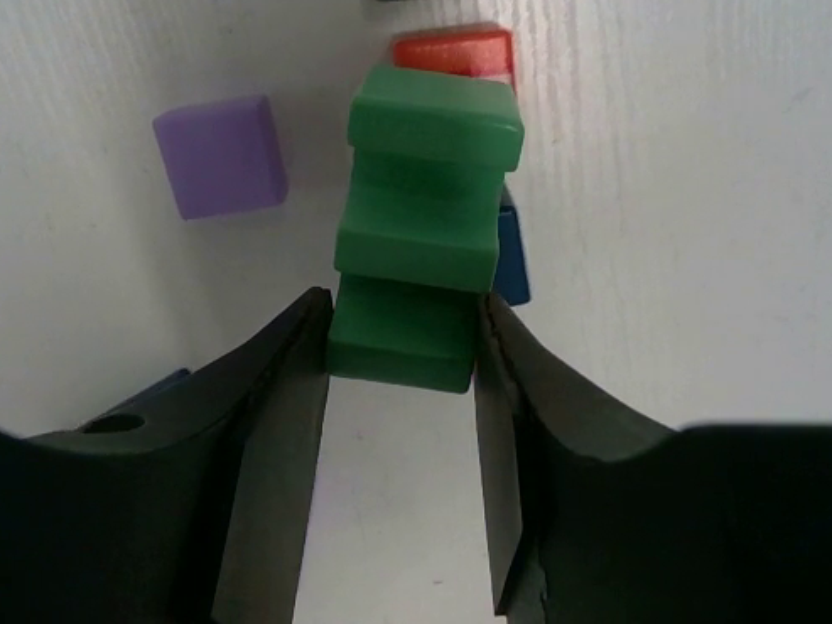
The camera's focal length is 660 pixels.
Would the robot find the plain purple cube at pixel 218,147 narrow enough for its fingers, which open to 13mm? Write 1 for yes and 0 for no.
0
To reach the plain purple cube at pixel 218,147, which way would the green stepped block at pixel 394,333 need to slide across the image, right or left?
left
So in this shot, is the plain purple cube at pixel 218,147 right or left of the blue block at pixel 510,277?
left
